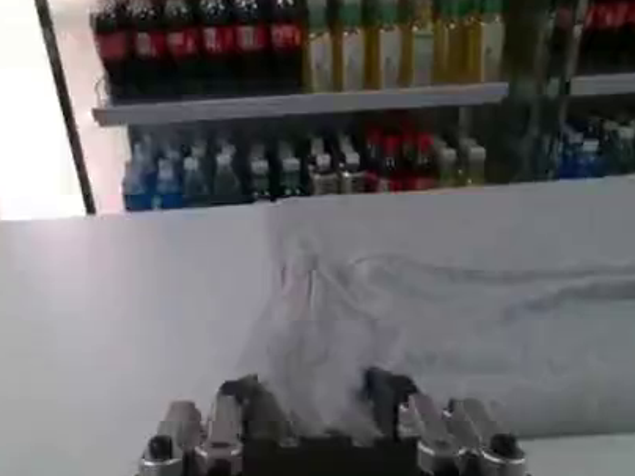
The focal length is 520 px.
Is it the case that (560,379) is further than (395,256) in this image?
No

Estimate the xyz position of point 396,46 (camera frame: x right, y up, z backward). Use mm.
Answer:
(164, 401, -1120)

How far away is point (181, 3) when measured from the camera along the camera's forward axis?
105.1cm

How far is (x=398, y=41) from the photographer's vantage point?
1118mm

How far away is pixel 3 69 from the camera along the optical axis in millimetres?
1632

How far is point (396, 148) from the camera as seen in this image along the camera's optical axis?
121.2 cm

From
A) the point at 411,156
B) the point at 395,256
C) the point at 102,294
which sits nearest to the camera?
the point at 102,294

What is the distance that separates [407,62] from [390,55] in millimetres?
42

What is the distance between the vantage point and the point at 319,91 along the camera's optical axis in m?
1.14

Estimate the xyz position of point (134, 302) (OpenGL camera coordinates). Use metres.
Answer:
(-0.107, -0.038, -0.294)

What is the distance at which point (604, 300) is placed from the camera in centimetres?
29.1

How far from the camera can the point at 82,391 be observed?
0.23 m

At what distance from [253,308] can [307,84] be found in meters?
0.93

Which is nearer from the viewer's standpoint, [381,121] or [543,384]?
[543,384]

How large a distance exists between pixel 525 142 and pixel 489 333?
97.4cm

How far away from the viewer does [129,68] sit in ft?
3.57

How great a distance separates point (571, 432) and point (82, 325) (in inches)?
9.49

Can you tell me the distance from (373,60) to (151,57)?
0.47 metres

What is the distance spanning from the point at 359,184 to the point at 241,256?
903mm

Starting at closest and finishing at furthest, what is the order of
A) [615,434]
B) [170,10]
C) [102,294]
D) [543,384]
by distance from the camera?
[615,434]
[543,384]
[102,294]
[170,10]

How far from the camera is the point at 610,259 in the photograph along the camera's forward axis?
329mm

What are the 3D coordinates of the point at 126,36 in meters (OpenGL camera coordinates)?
(-0.392, 0.411, -1.057)

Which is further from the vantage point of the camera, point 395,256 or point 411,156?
point 411,156
